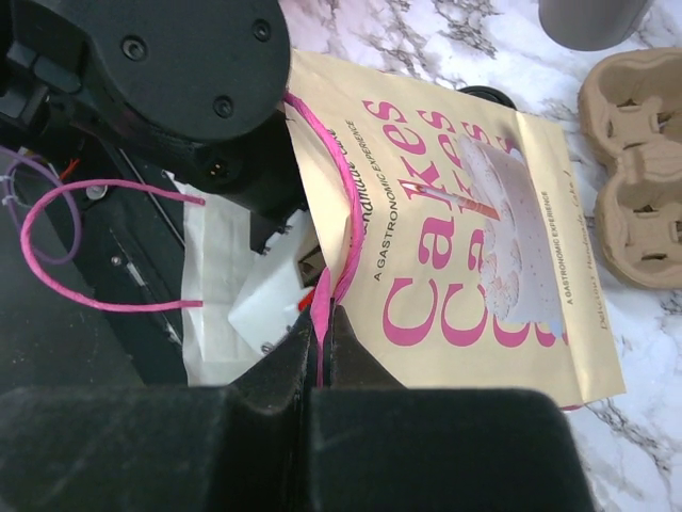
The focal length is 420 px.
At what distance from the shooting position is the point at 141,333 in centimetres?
48.4

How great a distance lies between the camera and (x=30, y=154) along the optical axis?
565 millimetres

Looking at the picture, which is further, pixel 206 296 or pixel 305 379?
pixel 206 296

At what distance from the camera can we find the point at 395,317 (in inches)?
6.59

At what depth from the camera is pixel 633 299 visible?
1.280 ft

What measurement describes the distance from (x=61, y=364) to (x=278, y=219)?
43.1 cm

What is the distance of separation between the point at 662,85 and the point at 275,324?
16.80 inches

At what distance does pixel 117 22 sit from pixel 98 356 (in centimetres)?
47.9

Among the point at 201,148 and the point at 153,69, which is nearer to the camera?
the point at 153,69

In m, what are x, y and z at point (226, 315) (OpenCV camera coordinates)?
(-0.077, 0.037, 0.273)

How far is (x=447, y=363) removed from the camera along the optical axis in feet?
0.59

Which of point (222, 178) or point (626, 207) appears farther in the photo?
point (626, 207)

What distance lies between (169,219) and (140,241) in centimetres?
4.6

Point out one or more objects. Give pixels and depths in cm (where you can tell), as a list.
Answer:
- paper bag (469, 245)
- pink handle (359, 228): 14.7 cm

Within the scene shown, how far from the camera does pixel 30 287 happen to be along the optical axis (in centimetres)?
52.8

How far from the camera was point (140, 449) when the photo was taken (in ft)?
0.10

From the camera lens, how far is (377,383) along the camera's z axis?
80mm

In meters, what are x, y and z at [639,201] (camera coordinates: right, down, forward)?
(0.269, -0.052, 0.376)
